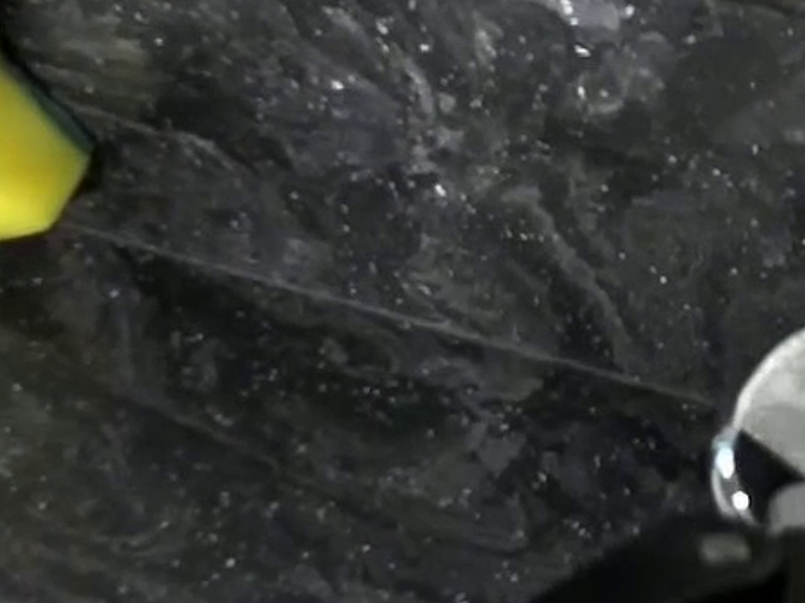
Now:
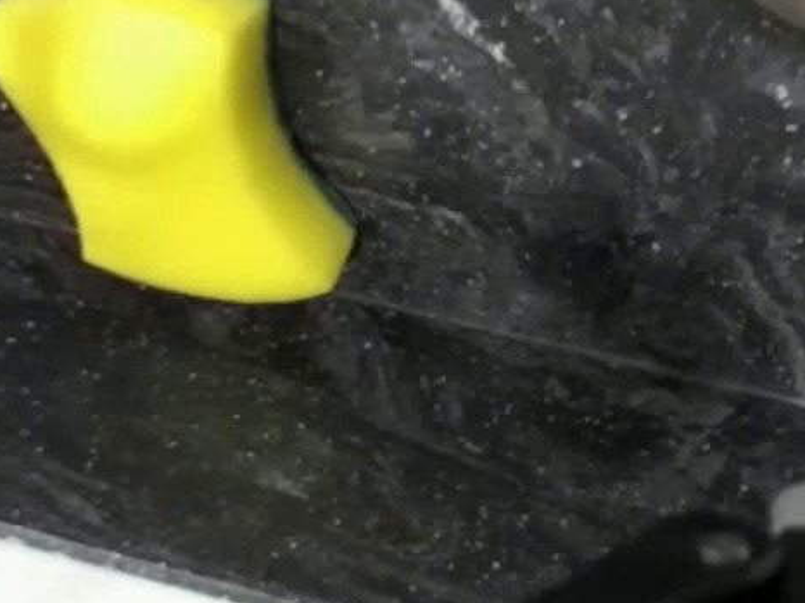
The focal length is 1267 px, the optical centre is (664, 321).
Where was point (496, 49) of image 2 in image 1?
out of view
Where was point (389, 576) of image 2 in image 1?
[96, 573]
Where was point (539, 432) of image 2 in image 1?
[304, 406]
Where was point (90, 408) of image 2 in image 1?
out of view
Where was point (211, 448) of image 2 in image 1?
out of view
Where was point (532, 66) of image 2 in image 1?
out of view
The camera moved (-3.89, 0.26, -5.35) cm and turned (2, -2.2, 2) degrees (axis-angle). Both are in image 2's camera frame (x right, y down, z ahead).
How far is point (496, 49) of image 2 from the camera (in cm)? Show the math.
In image 1: out of view, so can't triangulate
Depth ≈ 31.2 cm
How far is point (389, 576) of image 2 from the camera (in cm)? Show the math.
In image 1: (96, 573)
Lens distortion: small
With the camera's turn undone = (96, 573) rotated by (-2, 2.2, -2) degrees = (159, 634)
Parallax in x = 159 - 389 = -230 px
Pixels from centre = 159 - 664 = -505 px
Depth = (focal length × move right - pixels from centre × move ahead) / parallax = (1267 × (-3.89) - (-505) × (-5.35)) / (-230) = (-4928.63 - 2701.75) / (-230) = -7630.38 / (-230) = 33.2 cm
